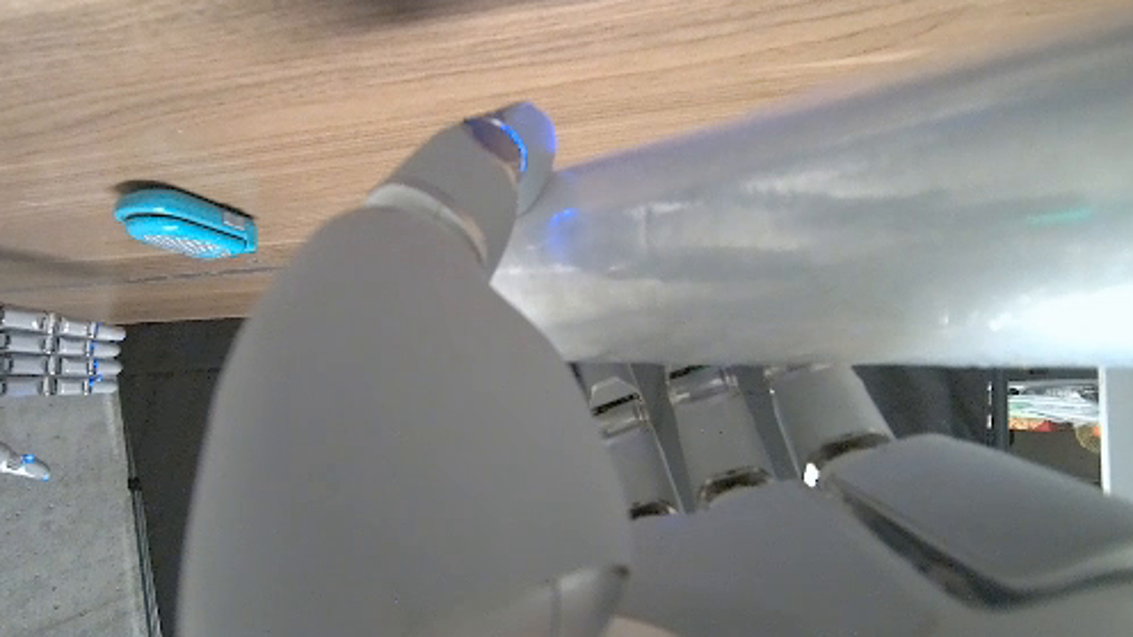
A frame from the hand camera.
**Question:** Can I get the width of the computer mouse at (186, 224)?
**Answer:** 4.0 centimeters.

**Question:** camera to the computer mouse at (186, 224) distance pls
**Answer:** 35.7 centimeters.

